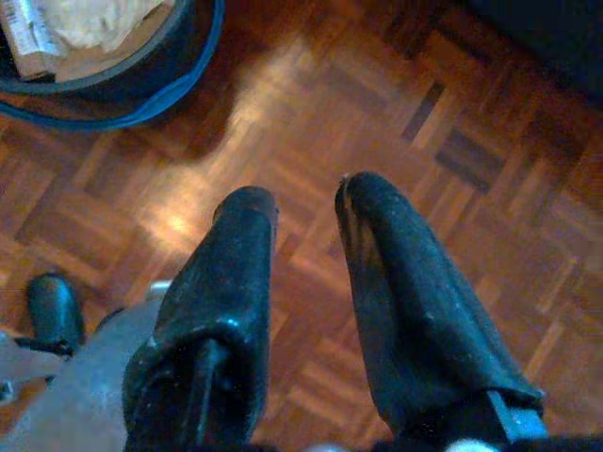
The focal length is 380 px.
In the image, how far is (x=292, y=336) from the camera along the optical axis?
65.4 cm

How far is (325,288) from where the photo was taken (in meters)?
0.66

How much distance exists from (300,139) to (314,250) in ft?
0.62

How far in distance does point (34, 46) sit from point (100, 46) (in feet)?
0.23

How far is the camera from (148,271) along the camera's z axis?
625 millimetres

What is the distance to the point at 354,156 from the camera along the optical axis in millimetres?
654

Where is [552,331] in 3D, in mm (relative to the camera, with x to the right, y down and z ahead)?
(493, 216, 726)

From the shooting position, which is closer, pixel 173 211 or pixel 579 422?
pixel 173 211

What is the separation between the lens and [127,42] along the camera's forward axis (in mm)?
447

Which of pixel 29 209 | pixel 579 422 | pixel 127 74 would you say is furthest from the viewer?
pixel 579 422

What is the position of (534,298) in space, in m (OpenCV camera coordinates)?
(0.451, 0.149, 0.716)

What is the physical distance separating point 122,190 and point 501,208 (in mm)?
662

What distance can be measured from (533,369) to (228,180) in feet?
2.22

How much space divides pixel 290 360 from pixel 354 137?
39.8 cm

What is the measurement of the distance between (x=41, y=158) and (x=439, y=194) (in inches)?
26.02

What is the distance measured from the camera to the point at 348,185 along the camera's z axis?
82 mm

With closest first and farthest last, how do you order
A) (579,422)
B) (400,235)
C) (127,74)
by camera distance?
1. (400,235)
2. (127,74)
3. (579,422)

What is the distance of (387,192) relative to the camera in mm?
76

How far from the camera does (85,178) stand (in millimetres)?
606

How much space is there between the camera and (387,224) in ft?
0.22

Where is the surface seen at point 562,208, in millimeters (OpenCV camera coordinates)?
(503, -21, 714)

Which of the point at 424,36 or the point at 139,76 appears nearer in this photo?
the point at 139,76

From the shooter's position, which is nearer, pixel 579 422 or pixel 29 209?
pixel 29 209
